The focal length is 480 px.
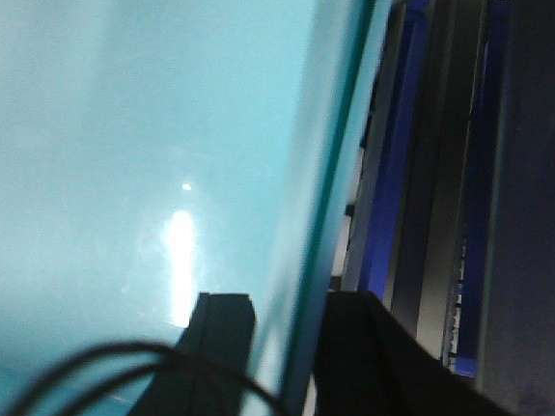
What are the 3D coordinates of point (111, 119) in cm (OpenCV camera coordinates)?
(-7.4, -4.0, 21.3)

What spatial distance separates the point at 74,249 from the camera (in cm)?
21.8

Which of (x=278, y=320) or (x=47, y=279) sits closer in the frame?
(x=278, y=320)

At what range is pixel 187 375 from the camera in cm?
7.8

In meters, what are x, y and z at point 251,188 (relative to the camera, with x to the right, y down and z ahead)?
(-0.012, -0.009, 0.209)

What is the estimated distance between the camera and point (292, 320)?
0.09m

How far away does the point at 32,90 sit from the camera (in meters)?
0.22

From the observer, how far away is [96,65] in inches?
8.39

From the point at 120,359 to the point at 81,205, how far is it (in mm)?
76

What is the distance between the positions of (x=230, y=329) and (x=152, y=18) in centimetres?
15.9

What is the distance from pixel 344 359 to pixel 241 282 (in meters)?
0.12

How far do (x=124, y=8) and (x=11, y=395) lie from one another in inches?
7.23

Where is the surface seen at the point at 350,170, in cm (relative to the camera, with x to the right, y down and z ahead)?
(1.5, -0.8, 9.8)

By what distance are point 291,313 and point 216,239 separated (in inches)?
4.62

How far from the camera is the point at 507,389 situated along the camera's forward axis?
0.20 metres

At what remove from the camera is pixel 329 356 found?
0.291ft

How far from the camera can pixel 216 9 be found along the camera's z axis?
204mm

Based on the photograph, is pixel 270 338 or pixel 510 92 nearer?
pixel 270 338

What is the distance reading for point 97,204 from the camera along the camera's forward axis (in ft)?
0.71

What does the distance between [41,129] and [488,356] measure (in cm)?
22.0
